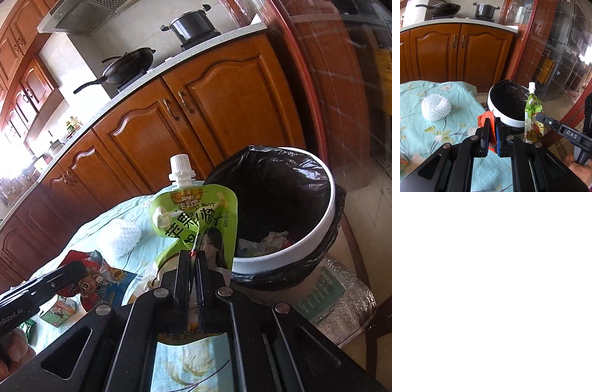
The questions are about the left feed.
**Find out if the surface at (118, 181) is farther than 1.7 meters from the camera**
no

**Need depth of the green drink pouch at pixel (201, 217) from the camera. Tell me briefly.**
About 0.123 meters.

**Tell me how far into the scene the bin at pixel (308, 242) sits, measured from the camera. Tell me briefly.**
Looks like 0.149 meters.

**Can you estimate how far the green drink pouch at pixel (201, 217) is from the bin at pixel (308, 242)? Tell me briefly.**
Around 0.108 meters.

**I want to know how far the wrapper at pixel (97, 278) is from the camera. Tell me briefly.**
Looks like 0.155 meters.

